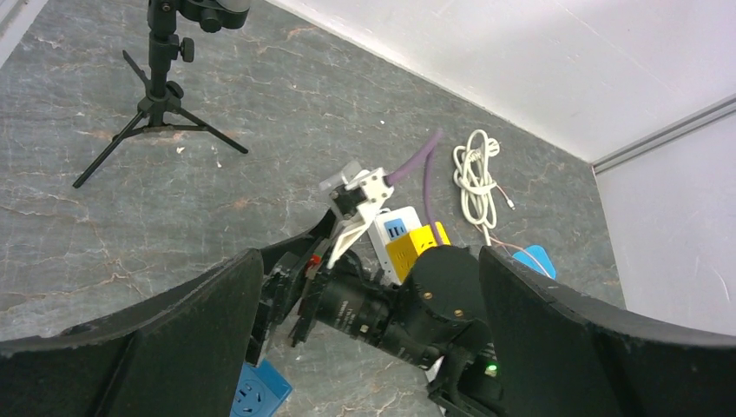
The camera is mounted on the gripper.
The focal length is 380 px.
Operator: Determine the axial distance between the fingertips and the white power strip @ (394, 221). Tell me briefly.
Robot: The white power strip @ (394, 221): 248 millimetres.
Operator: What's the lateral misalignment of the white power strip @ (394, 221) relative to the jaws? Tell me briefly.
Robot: 33 millimetres to the right, roughly.
